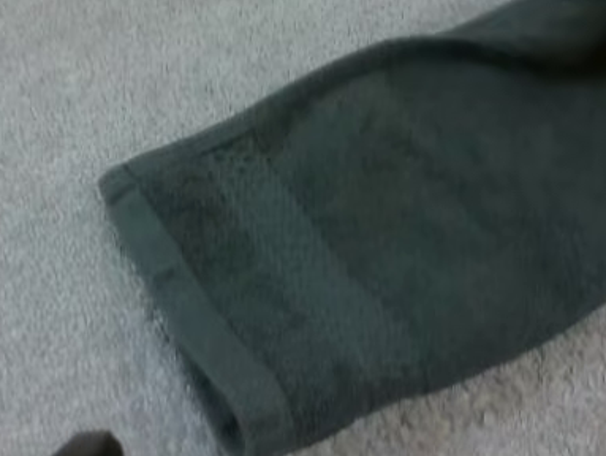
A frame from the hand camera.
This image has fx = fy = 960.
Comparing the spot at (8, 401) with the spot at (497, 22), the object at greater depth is the spot at (497, 22).
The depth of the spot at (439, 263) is 15.4 inches.
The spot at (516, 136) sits 16.7 inches from the camera.
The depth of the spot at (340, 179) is 15.7 inches.
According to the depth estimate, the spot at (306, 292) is 14.8 inches from the camera.
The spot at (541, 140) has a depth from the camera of 16.7 inches.
